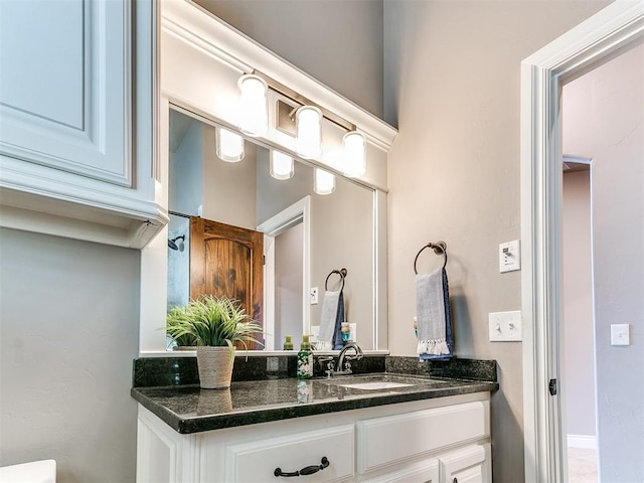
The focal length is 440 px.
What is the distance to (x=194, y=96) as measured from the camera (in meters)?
1.58

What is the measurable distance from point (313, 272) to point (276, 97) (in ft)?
2.57

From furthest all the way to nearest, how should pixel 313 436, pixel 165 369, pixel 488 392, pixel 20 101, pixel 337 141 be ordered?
pixel 337 141, pixel 488 392, pixel 165 369, pixel 313 436, pixel 20 101

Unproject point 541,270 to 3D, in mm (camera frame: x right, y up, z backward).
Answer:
(805, -105, -1610)

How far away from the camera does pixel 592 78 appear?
108 inches

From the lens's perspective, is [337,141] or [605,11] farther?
[337,141]

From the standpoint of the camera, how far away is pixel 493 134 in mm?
1841

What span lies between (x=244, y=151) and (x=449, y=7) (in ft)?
4.09

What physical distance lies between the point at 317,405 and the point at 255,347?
634 millimetres

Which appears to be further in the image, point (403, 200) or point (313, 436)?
point (403, 200)

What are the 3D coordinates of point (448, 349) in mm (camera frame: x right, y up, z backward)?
(517, -443, -1802)

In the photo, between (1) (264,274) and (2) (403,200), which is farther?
(2) (403,200)

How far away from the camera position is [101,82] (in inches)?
37.8

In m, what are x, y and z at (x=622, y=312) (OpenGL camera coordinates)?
(1.70, -0.40, -2.49)

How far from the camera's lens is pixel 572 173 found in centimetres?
420

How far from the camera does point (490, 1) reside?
6.31 feet

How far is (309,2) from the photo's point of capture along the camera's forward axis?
2086mm

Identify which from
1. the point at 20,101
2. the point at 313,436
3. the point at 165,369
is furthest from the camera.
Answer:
the point at 165,369

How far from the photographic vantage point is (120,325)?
1333 millimetres

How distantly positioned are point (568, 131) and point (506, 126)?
4.51 feet

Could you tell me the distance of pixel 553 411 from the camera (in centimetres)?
158

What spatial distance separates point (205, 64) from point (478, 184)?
1.19 meters

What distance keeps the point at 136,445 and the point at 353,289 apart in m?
1.15
